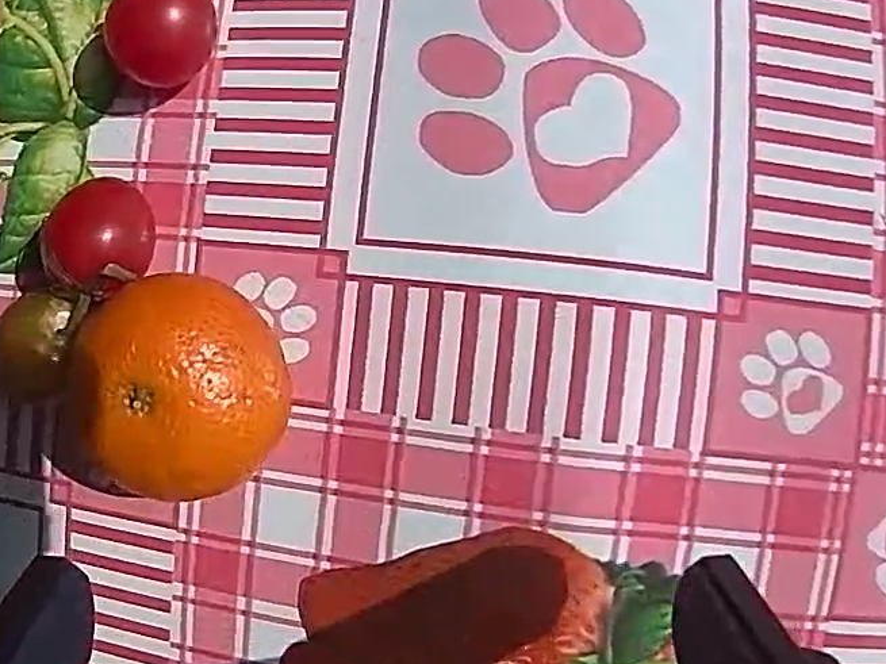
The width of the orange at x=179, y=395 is 3.8 cm.
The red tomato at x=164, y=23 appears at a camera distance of 14.3 cm.
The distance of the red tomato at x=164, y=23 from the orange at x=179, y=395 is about 7.0 cm.
